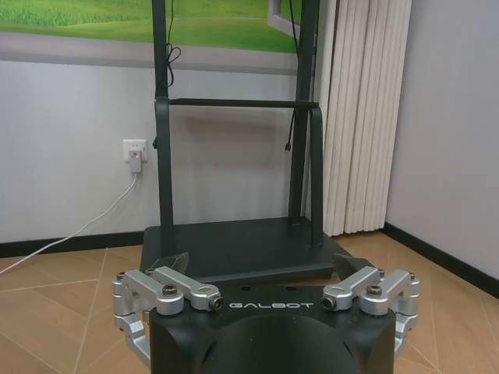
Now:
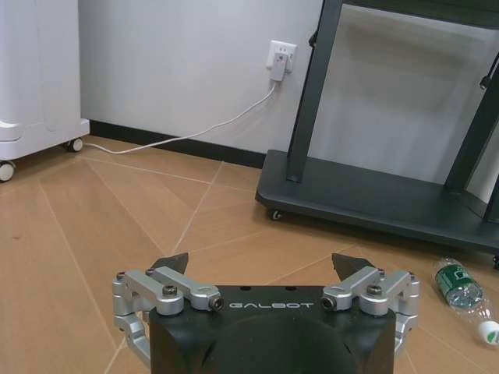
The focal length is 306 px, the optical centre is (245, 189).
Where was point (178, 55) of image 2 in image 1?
[35, 168]
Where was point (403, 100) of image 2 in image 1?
[242, 162]
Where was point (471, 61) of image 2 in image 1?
[279, 127]
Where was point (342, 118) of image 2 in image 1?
[200, 186]
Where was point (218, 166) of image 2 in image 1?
[103, 256]
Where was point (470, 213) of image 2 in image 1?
[303, 242]
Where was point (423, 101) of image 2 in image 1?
[257, 160]
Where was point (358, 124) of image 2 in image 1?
[214, 187]
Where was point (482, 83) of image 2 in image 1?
[286, 149]
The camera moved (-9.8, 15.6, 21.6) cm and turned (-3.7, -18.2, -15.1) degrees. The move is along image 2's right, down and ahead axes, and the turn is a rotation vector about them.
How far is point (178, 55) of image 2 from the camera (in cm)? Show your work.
In image 1: (35, 168)
Lens distortion: small
Corrected for the turn = (35, 168) rotated by (3.7, 18.2, 15.1) degrees = (166, 117)
Shift in y = 117 - 55 = 62 px
Pixels from centre = 117 - 189 = -72 px
Depth = (focal length * move down - pixels from centre * move ahead) / shift = (306 * 15.6 - (-72) * 21.6) / 62 = (4773.6 - (-1555.2)) / 62 = 6328.8 / 62 = 102.1 cm
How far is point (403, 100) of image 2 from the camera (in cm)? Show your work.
In image 1: (242, 162)
Lens distortion: small
Corrected for the turn = (242, 162) rotated by (3.7, 18.2, 15.1) degrees = (352, 154)
Shift in y = 154 - 100 = 54 px
Pixels from centre = 154 - 189 = -35 px
Depth = (focal length * move down - pixels from centre * move ahead) / shift = (306 * 15.6 - (-35) * 21.6) / 54 = (4773.6 - (-756)) / 54 = 5529.6 / 54 = 102.4 cm
